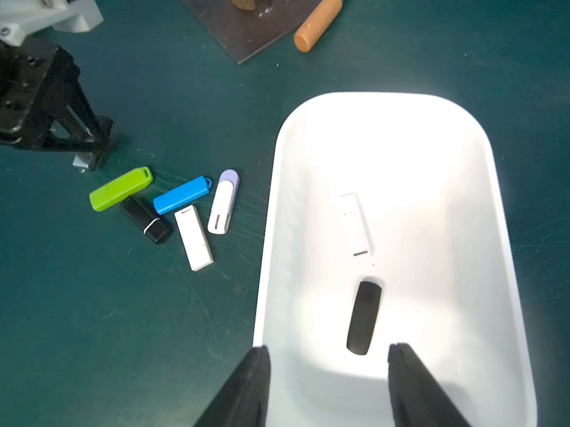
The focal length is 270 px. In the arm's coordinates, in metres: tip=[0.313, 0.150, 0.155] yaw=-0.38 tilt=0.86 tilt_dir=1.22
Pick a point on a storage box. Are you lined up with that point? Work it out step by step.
Storage box: pixel (496, 190)
Going straight down, the gripper lands at: (327, 351)
Offset right in the image ≈ 0.127 m
Offset up in the image ≈ 0.105 m
Image right, in the arm's axes = (cos(yaw), sin(yaw)) = (cos(-0.38), sin(-0.38)) = (0.929, -0.371)
Image up, in the arm's axes = (-sin(yaw), cos(yaw)) = (0.371, 0.929)
Move = offset right * image right + offset up * image up = 0.127 * (0.929, -0.371) + 0.105 * (0.371, 0.929) = (0.157, 0.050) m
New position = tip + move = (0.313, 0.150) + (0.157, 0.050) = (0.470, 0.200) m
Length of the move = sqrt(0.157^2 + 0.050^2) = 0.165 m
Lined up (within 0.02 m)? 0.165 >= 0.02, so no
